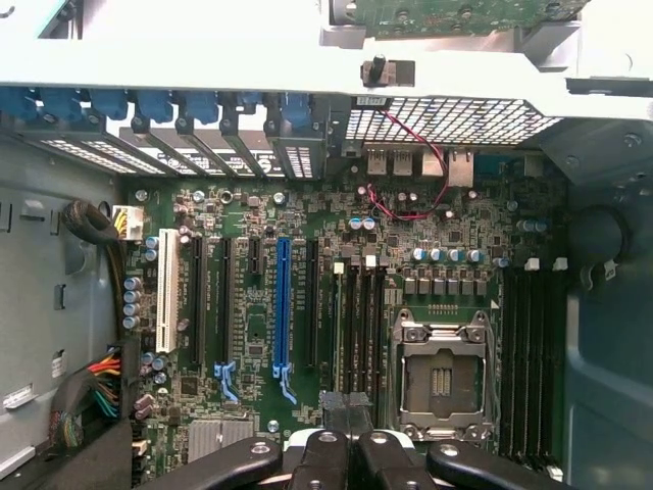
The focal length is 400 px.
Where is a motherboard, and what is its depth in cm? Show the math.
Location: (282, 295)
Edges: (130, 329), (505, 301)
Size in the image = √((505 − 130)² + (329 − 301)²) = 376 px
Actual size ≈ 27.6 cm
Distance from the camera = focal length × actual size ÷ size in the image = 400 × 27.6 ÷ 376 = 29.4 cm
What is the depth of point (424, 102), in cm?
19.2
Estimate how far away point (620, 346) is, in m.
0.25
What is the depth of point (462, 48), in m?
0.31
